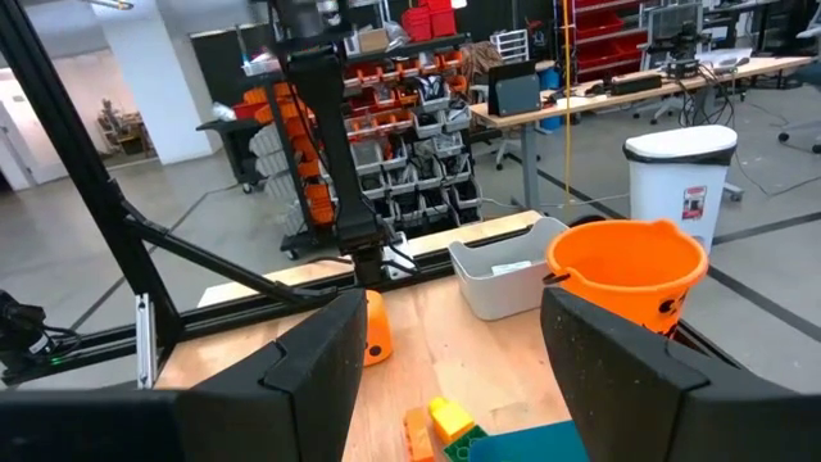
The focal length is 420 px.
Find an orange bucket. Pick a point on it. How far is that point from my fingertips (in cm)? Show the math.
Where the fingertips would meet: pixel (452, 304), depth ~ 10.9 cm
Orange bucket: pixel (629, 263), depth ~ 54.2 cm
Ahead = object depth - fingertip depth = 54.2 - 10.9 = 43.3 cm
Right of the fingertips ~ 27.5 cm
Down from the fingertips ~ 2.1 cm
Total distance = sqrt(ahead**2 + right**2 + down**2) = sqrt(43.3**2 + 27.5**2 + 2.1**2) = 51.3 cm
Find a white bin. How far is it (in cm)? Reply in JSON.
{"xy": [680, 158], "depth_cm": 180.1}
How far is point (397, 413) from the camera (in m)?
0.50
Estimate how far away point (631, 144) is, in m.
1.98
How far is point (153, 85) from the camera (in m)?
4.63
